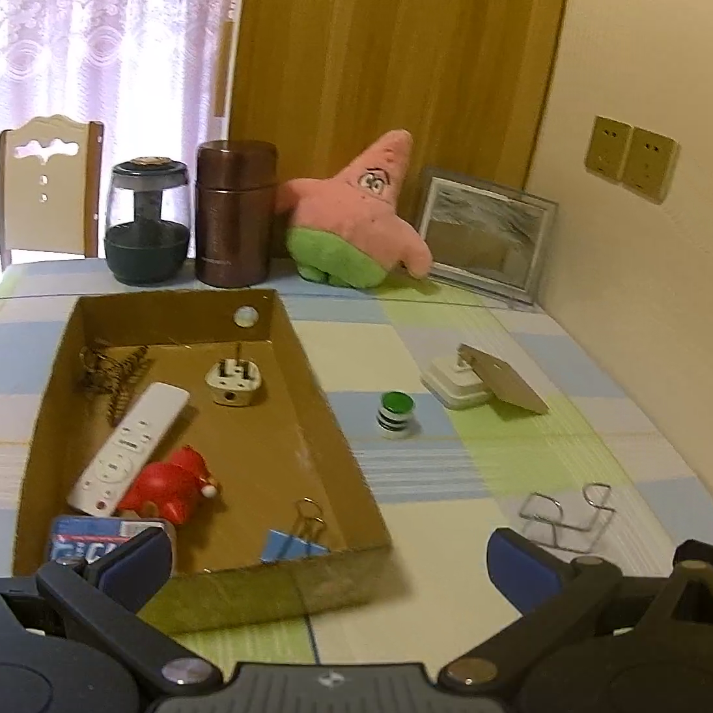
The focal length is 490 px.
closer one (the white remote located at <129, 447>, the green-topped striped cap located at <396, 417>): white remote
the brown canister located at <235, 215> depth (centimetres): 58.9
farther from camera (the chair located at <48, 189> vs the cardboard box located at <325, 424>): chair
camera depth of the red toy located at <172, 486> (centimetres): 30.8
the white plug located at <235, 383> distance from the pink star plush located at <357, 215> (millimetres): 309
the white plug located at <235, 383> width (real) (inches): 2.1
